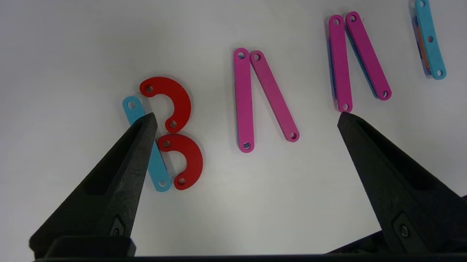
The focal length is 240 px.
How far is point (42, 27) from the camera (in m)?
0.264
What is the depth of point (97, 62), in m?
0.275
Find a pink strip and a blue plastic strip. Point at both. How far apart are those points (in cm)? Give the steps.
Pink strip: pixel (266, 79), depth ≈ 30.1 cm
Blue plastic strip: pixel (132, 104), depth ≈ 27.6 cm
Gap in the image plane ≈ 16.6 cm
Depth gap = 30.1 - 27.6 = 2.5 cm
Distance = √(gap in the image plane² + depth gap²) = √(16.6² + 2.5²) = 16.8 cm
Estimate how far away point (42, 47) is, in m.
0.265
